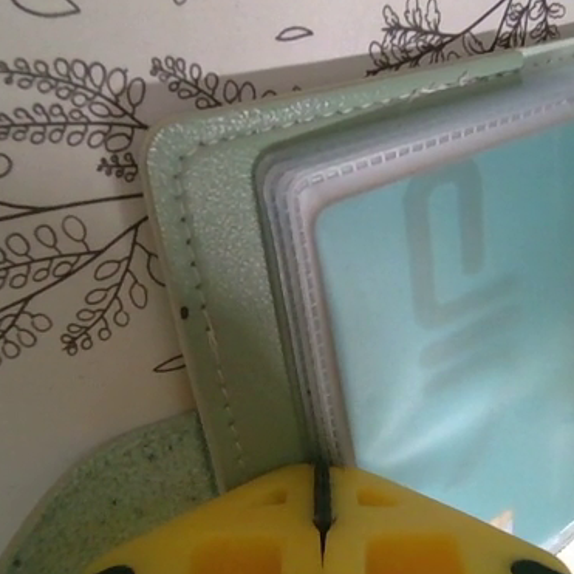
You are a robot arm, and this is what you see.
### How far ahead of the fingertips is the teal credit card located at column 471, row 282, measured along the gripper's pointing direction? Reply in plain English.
Around 1.2 cm forward.

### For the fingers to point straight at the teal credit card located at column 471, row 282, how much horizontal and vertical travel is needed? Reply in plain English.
It needs 2.2 cm right and 3.1 cm up.

